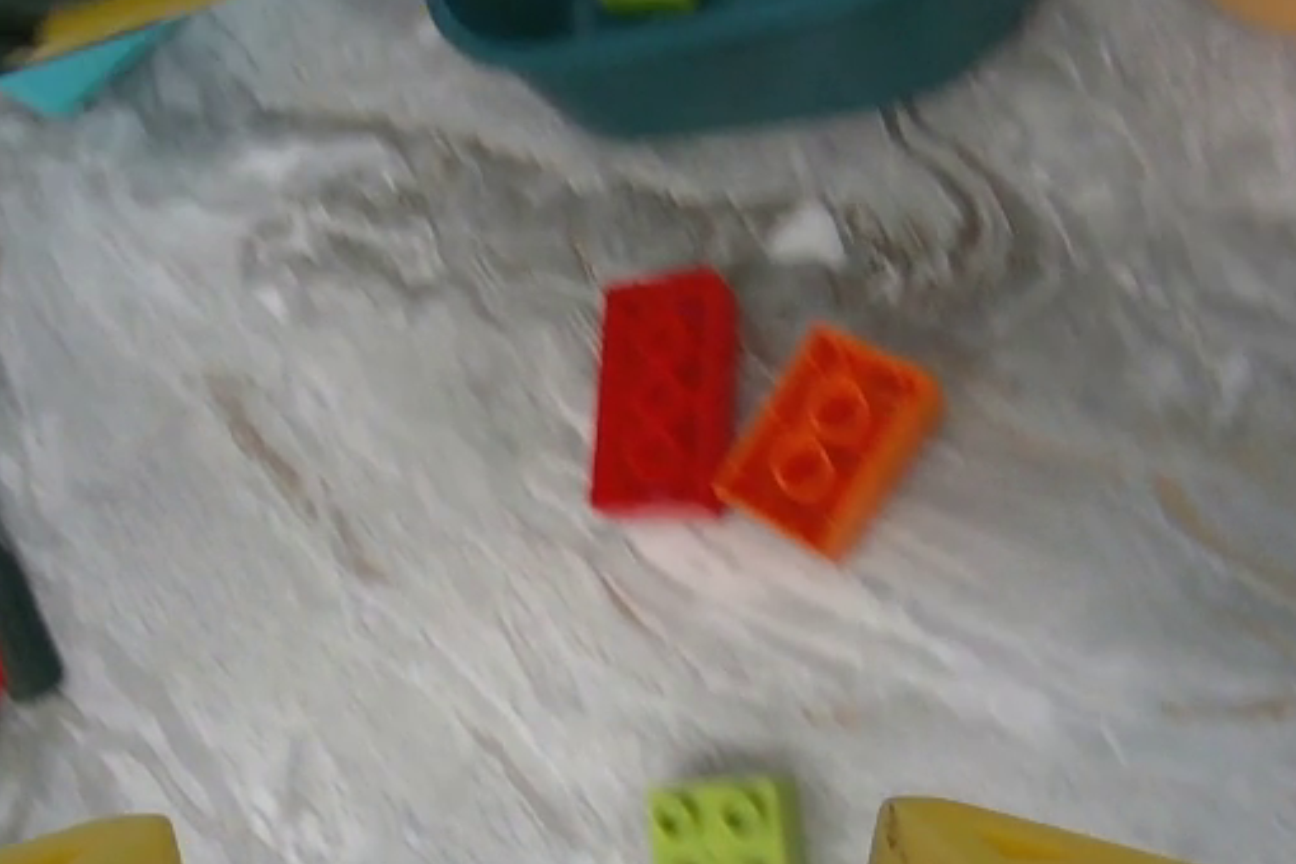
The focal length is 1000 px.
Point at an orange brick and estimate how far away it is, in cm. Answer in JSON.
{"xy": [852, 412], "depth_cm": 23.3}
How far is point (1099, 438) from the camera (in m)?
0.222
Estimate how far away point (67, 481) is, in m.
0.414
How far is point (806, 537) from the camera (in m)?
0.231
